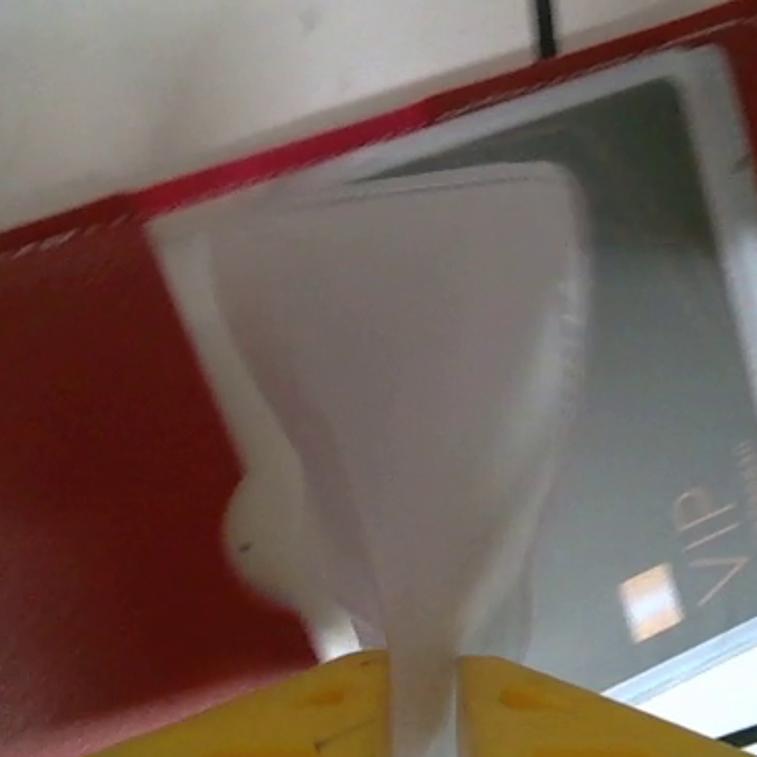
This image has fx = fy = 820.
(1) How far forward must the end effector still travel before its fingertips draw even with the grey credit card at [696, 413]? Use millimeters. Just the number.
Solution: 51
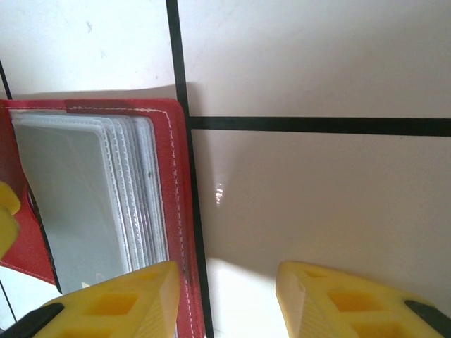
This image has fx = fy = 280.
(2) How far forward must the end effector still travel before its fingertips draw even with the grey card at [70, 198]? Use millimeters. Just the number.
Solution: 26
